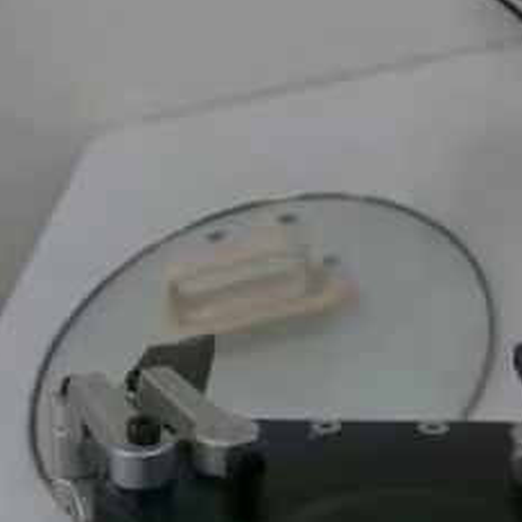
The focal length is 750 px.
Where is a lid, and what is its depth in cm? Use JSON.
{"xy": [335, 288], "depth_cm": 43.4}
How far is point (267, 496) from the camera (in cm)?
14.0
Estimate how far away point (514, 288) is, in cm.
44.6
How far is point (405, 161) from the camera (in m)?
0.59
